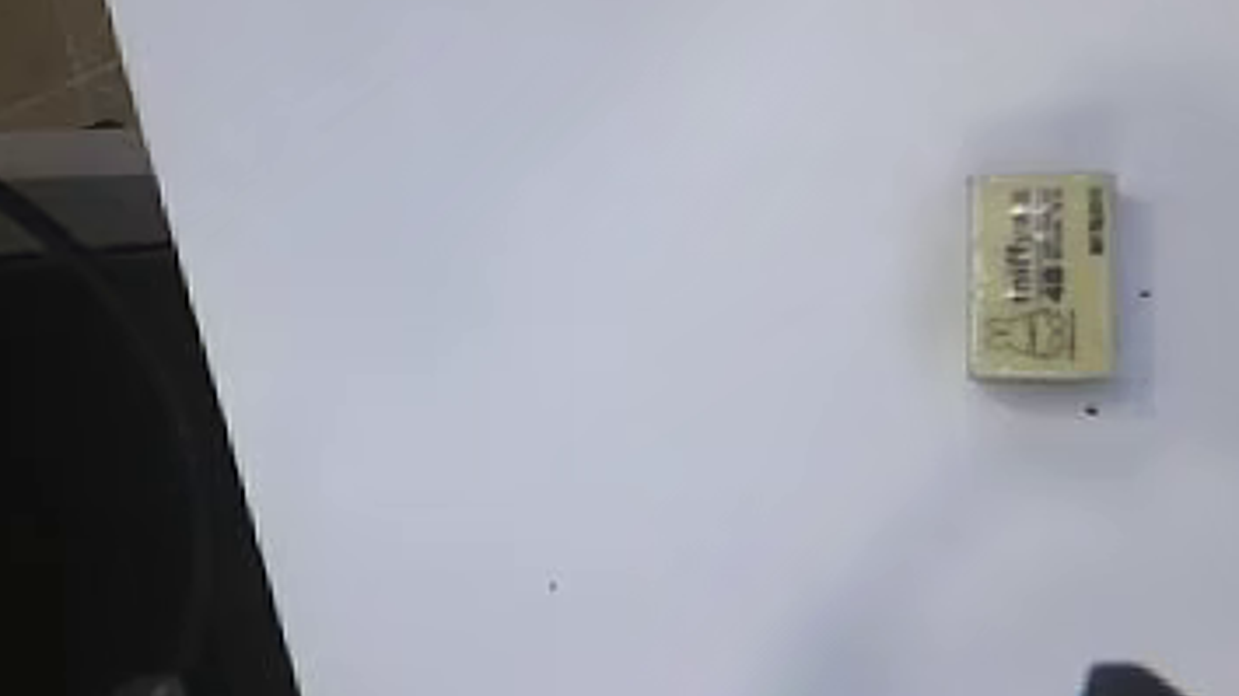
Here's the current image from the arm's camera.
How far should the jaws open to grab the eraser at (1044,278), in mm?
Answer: About 21 mm.
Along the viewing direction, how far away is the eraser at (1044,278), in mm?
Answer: About 262 mm.
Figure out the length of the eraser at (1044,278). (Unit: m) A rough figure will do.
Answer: About 0.03 m.
